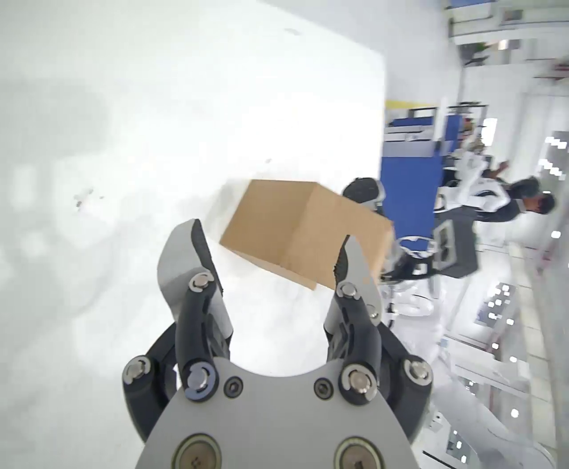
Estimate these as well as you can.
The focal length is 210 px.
Compute the depth of point (57, 183) in camera coordinates. [centimeters]
It's roughly 11 cm from the lens.
Let me know the depth of the carton near (307, 236). [centimeters]
I'd say 16 cm.
Distance of point (329, 211) from camera < 30 cm?
Yes.
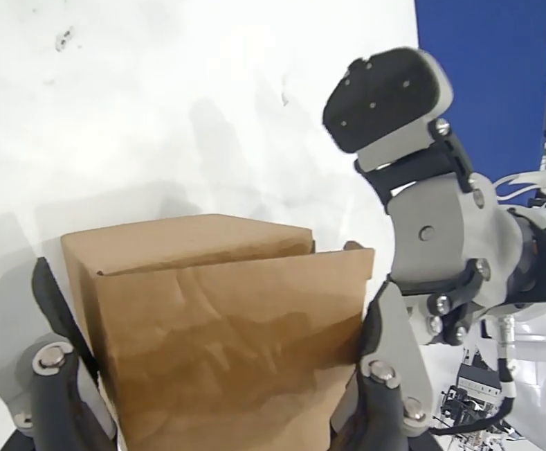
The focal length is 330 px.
Compute the depth of the carton near (216, 346) in camera coordinates. [centimeters]
It's roughly 9 cm from the lens.
Let me know the depth of point (328, 392). [centimeters]
I'd say 11 cm.
Distance of point (306, 162) from camera < 40 cm?
Yes.
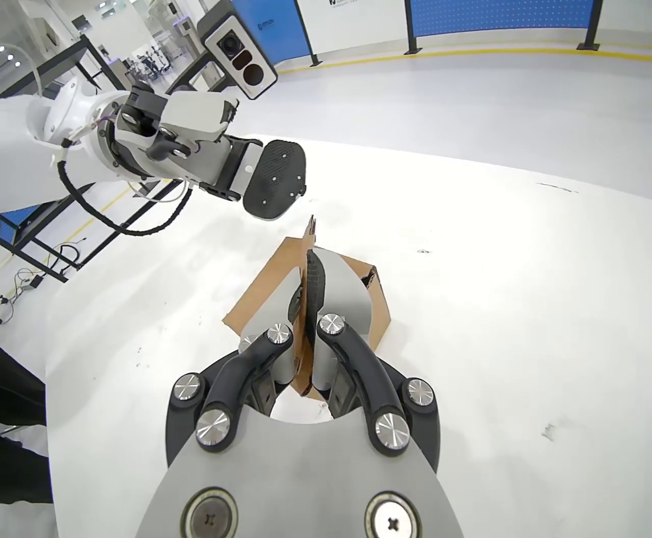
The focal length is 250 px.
Compute the depth of point (386, 222) in camera coordinates. [centimeters]
It's roughly 28 cm from the lens.
Let me know the depth of point (229, 32). [centimeters]
I'd say 18 cm.
Distance of point (132, 264) from camera < 66 cm?
Yes.
